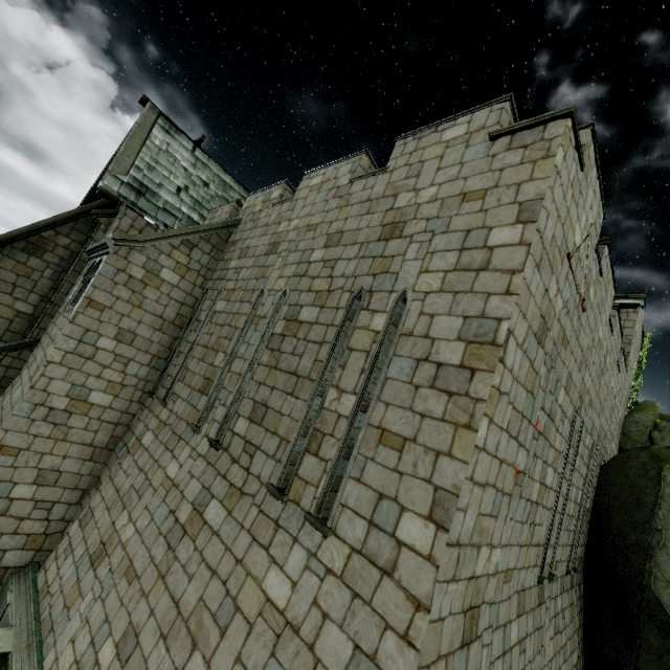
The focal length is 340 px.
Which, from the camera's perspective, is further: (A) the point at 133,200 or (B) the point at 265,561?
(A) the point at 133,200

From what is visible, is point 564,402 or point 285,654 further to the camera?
point 564,402

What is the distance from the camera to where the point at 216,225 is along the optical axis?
10672mm

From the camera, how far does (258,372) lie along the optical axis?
692 cm

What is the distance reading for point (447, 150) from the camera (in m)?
6.08

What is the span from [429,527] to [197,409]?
597cm

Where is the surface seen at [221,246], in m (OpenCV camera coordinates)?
(-3.76, -2.93, 11.08)

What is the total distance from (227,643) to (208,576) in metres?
0.98

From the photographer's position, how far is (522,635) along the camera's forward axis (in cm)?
555

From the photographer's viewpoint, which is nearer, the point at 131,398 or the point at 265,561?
the point at 265,561

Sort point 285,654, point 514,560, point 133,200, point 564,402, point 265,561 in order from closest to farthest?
point 285,654
point 265,561
point 514,560
point 564,402
point 133,200

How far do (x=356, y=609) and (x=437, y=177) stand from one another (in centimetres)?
644

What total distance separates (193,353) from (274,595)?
655 centimetres

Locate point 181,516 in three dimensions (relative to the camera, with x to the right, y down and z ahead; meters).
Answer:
(-2.80, 3.32, 6.12)

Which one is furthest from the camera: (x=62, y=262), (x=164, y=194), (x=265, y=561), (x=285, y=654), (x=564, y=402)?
(x=164, y=194)

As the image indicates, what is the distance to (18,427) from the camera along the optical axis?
26.4 ft

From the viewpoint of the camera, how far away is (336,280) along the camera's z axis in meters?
6.56

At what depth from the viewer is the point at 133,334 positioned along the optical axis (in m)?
9.59

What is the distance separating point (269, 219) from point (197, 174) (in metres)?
8.84

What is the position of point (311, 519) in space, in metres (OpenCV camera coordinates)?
(-0.32, 2.49, 4.52)

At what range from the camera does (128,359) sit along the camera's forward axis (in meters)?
9.57

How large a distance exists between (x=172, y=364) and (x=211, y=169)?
11.9m

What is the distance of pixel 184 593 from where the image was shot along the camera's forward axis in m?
5.09
